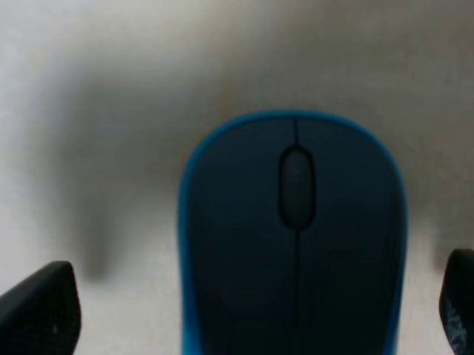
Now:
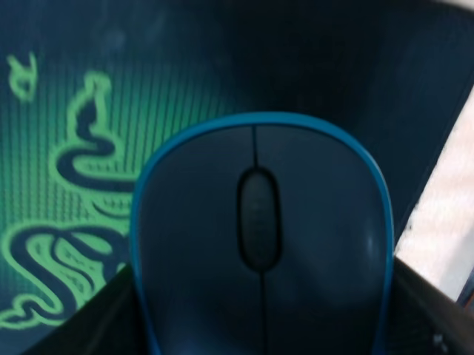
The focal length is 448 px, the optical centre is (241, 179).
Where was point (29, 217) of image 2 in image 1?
out of view
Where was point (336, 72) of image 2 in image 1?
out of view
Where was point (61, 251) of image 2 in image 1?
out of view
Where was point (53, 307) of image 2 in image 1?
out of view
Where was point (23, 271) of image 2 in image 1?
out of view
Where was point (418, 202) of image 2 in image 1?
out of view
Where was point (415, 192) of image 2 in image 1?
out of view
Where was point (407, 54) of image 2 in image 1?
out of view
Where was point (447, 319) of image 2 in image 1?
on the gripper
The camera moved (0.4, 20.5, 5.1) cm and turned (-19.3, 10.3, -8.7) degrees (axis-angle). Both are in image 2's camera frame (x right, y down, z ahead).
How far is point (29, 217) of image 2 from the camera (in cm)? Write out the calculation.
In image 1: out of view, so can't triangulate
Depth by eye ≈ 20.8 cm
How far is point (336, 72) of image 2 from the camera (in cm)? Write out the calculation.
In image 1: out of view, so can't triangulate
Depth by eye ≈ 19.0 cm
